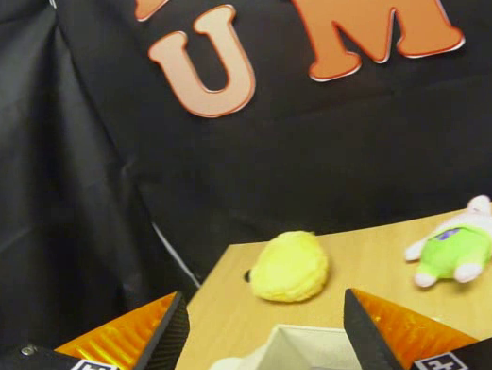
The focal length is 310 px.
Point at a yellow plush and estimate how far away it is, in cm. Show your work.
Pixel: (290, 267)
Edge pixels: (251, 267), (330, 267)
Span in the image = 330 - 251 = 79 px
Physical span ≈ 14.4 cm
Distance from the camera = focal length · physical span / span in the image = 310 · 14.4 / 79 = 56.5 cm
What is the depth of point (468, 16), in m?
0.478
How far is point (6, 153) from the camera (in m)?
0.643
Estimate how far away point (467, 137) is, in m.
0.604
